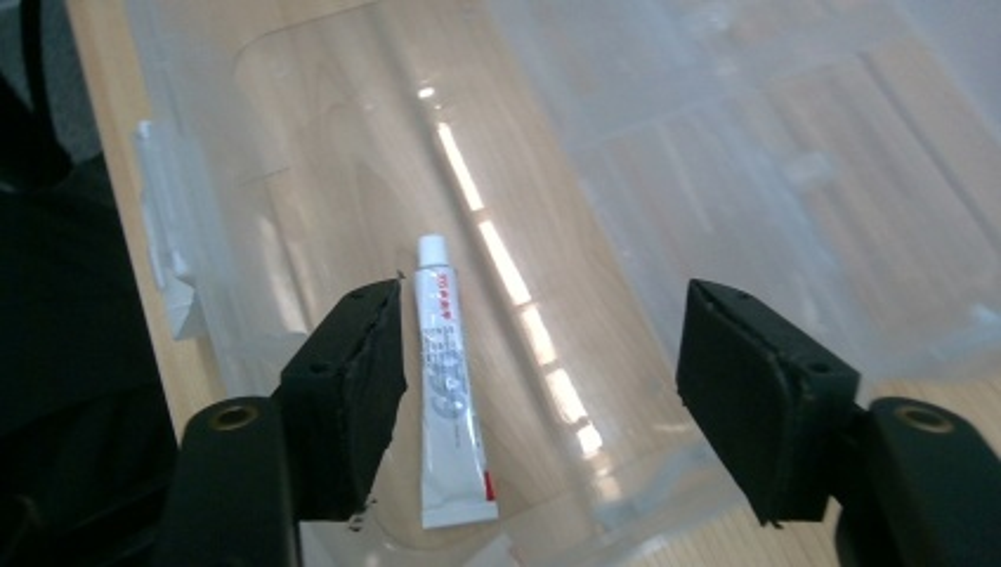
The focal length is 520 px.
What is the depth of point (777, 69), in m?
0.316
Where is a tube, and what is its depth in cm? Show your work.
Position in the image: (445, 390)
Endpoints: (451, 264), (459, 522)
Span in pixels = √((459 - 451)² + (522 - 264)²) = 258 px
True span ≈ 12.2 cm
Distance from the camera = focal length · true span / span in pixels = 520 · 12.2 / 258 = 24.6 cm
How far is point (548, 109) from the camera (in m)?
0.300
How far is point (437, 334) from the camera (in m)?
0.247
